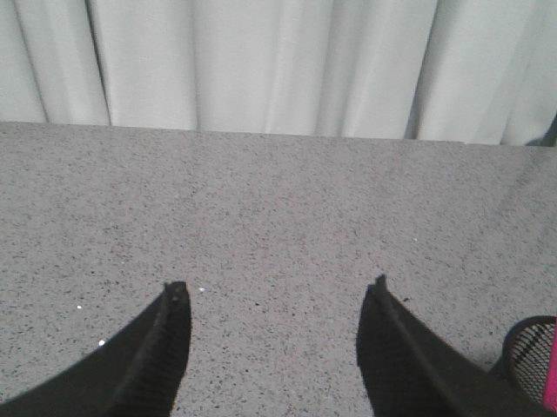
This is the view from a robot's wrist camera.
The vertical component of the pink pen's offset from the gripper axis, in the wrist image, is 12.8 cm down.
The pink pen lies ahead of the gripper tips, along the gripper axis, by 9.8 cm.
The arm's lateral step to align the jaws with the pink pen is 16.2 cm right.
